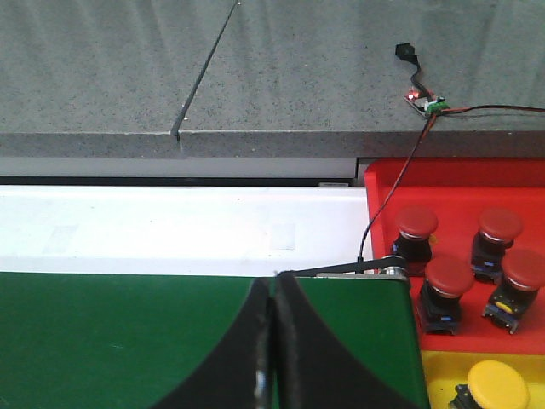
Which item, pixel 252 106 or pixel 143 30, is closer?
pixel 252 106

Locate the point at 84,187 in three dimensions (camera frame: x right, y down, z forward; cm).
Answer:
(-26.3, -1.1, 59.9)

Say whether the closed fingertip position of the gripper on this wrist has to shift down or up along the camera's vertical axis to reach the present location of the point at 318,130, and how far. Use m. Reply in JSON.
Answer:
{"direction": "up", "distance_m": 0.106}

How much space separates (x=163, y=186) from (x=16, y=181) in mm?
224

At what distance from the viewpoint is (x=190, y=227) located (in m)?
0.525

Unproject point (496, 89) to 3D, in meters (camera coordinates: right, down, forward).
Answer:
(0.281, -0.130, 0.524)

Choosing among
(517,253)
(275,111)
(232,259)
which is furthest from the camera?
(275,111)

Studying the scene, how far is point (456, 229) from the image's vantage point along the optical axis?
0.482 meters

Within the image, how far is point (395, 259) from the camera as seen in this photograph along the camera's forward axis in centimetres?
37.4

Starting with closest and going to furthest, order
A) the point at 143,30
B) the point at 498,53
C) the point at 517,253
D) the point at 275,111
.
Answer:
the point at 517,253
the point at 275,111
the point at 498,53
the point at 143,30

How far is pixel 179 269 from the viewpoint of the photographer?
0.478m

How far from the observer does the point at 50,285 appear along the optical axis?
1.279 ft

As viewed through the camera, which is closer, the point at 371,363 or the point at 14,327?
the point at 371,363

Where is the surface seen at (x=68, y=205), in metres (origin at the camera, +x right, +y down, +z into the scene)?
(-0.273, 0.015, 0.573)

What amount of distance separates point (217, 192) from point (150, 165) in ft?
0.326

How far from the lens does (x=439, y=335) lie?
382mm

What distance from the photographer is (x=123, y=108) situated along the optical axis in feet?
1.822

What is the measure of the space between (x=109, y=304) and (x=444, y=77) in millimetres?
483

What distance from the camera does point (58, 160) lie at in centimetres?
58.4

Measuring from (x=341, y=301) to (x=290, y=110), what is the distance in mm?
264

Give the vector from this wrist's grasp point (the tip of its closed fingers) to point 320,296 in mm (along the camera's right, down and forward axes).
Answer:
(40, 54, 237)

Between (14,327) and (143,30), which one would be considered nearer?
(14,327)

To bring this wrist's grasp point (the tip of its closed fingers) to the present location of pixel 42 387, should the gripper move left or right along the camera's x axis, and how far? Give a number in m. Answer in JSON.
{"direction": "left", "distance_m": 0.175}

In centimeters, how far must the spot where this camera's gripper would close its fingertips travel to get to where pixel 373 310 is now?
24.7

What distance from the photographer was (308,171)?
21.80 inches

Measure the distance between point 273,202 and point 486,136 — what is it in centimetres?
25.8

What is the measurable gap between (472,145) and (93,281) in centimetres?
42.4
